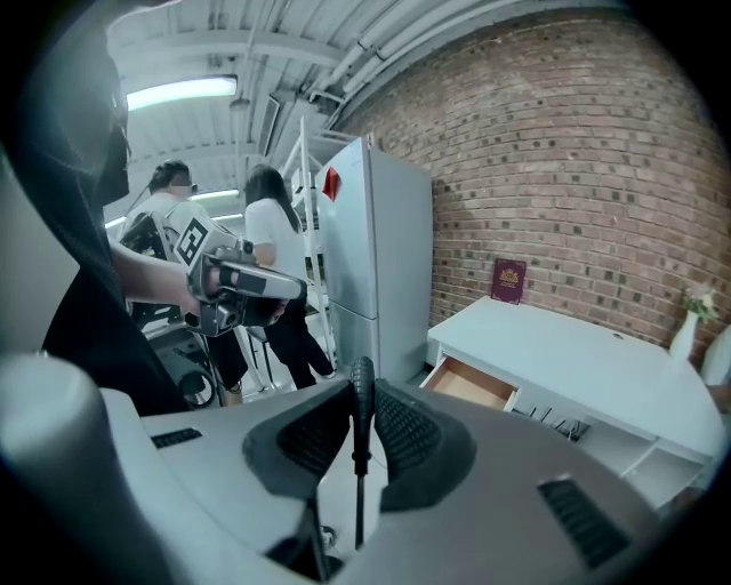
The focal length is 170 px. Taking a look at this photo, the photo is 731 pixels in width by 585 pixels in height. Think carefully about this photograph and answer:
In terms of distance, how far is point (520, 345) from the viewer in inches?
18.13

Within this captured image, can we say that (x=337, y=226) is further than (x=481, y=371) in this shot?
Yes

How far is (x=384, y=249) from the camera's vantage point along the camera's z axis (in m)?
0.826

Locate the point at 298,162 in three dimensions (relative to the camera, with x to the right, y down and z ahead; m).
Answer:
(-0.551, -1.110, 1.210)

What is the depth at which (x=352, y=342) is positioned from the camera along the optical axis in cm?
108.8

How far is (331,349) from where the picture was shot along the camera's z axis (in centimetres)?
136.1

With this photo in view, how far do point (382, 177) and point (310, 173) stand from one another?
27.50 inches

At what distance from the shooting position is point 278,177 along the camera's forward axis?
746 mm

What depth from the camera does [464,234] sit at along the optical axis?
3.094ft

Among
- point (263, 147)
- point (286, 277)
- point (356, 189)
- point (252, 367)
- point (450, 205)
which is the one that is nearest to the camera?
point (286, 277)

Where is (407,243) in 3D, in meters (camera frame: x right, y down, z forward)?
(0.236, -0.274, 0.912)

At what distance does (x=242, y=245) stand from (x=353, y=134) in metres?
2.019

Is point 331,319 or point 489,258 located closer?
point 489,258

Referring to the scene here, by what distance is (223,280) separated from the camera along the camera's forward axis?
175 mm

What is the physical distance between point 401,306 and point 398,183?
2.205ft

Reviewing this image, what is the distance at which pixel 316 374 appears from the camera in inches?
52.86

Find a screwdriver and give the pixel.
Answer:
(362, 422)

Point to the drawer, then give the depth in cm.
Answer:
(471,385), 59.0 cm

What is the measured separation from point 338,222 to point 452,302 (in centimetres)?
89.4
